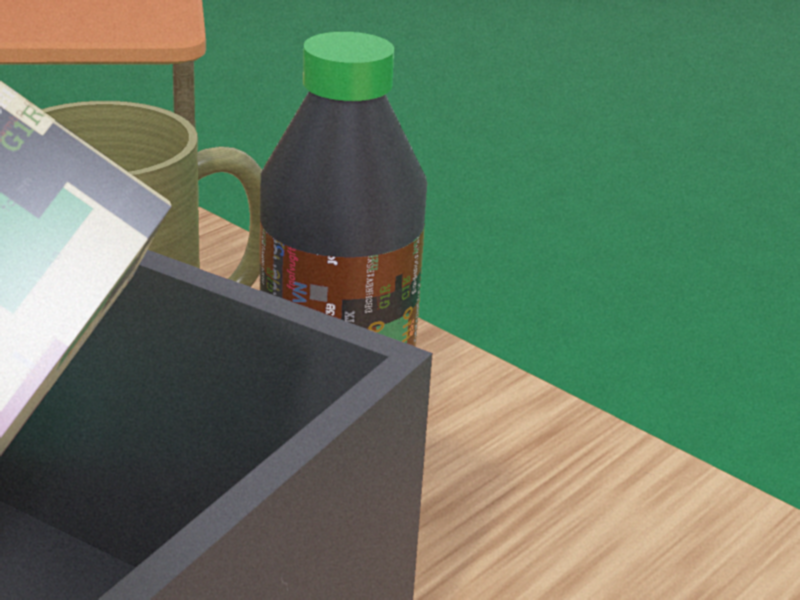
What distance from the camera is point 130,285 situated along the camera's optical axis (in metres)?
0.399

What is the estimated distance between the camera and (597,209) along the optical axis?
8.182ft

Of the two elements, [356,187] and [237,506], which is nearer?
[237,506]

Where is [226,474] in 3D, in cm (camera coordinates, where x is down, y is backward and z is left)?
(5.2, -41.1, 5.2)

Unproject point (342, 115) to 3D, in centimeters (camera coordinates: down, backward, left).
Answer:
(-6.1, -45.0, 1.9)

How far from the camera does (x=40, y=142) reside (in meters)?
0.263

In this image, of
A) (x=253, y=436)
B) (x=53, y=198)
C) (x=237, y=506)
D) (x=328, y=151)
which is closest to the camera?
(x=53, y=198)

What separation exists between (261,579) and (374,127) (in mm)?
186

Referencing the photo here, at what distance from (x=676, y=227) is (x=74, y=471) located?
6.870 feet

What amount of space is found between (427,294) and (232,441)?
1.786 m

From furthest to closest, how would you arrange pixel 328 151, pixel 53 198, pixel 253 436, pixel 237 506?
pixel 328 151, pixel 253 436, pixel 237 506, pixel 53 198

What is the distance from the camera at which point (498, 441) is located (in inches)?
20.99

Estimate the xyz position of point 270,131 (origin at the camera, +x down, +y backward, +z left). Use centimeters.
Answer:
(-33.6, -272.3, 25.8)

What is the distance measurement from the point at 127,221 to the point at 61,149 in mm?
19

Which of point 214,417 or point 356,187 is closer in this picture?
point 214,417

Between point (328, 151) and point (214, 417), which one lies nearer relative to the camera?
point (214, 417)

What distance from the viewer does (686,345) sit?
2.093 meters

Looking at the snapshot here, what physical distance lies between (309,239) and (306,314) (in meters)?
0.088

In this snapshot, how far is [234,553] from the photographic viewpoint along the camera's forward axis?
0.299 meters

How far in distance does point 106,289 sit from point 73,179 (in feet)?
0.074

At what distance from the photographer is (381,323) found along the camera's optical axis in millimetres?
477

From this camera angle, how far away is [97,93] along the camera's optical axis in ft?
9.338

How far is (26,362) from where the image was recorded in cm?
25.5
